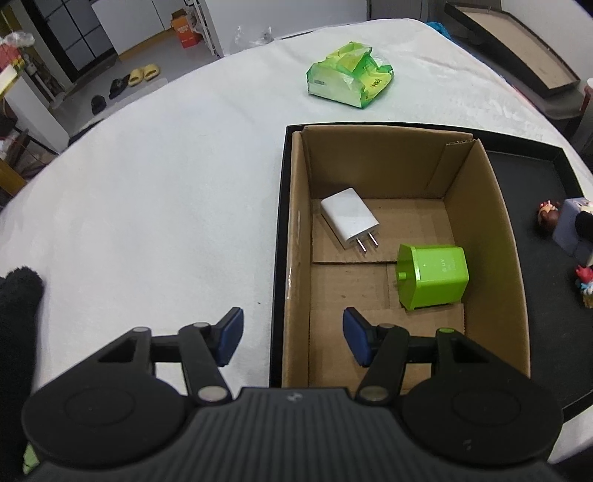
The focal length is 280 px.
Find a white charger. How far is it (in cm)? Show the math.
Pixel: (350, 219)
Edge pixels: (334, 233), (369, 210)
Size in the image = √((369 − 334)² + (233 − 210)²) = 42 px
True size ≈ 3.8 cm
Distance from the camera = focal length × true size ÷ size in the image = 280 × 3.8 ÷ 42 = 25.3 cm
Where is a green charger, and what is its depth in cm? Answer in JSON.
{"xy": [434, 276], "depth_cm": 18.4}
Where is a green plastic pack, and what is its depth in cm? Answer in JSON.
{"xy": [350, 76], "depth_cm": 31.3}
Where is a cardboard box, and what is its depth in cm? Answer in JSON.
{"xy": [297, 260], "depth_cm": 16.2}
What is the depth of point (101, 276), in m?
0.293
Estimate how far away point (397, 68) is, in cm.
38.3
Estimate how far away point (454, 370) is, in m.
0.062
